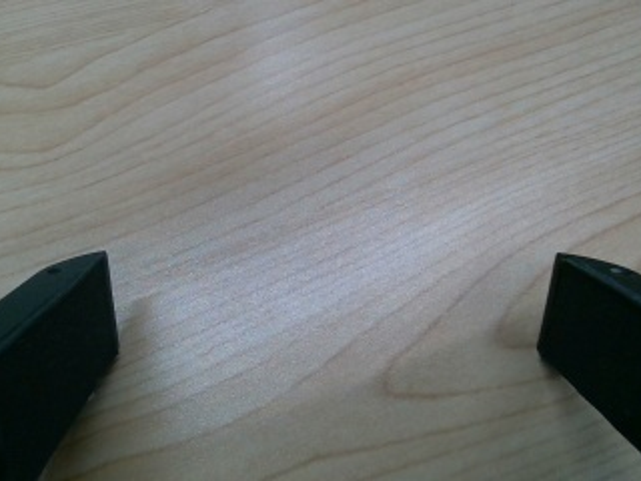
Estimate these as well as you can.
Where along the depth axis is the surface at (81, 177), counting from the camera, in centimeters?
11.0
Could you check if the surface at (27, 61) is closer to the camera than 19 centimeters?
yes
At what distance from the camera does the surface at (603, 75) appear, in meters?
0.139
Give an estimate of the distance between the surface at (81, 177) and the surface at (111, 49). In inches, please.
1.9
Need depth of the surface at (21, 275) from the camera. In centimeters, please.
9.7
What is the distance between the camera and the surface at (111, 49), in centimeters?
13.2
